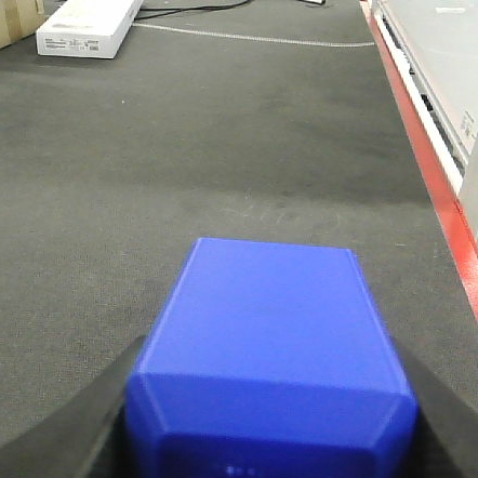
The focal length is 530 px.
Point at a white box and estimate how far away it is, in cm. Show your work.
Pixel: (88, 27)
Edges: (39, 29), (129, 29)
Apparent size = 129 - 39 = 90 px
Real size ~ 18.9 cm
Distance = focal length * real size / apparent size = 530 * 18.9 / 90 = 111.3 cm
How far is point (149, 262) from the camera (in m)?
0.518
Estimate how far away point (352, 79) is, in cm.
103.5
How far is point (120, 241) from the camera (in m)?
0.544
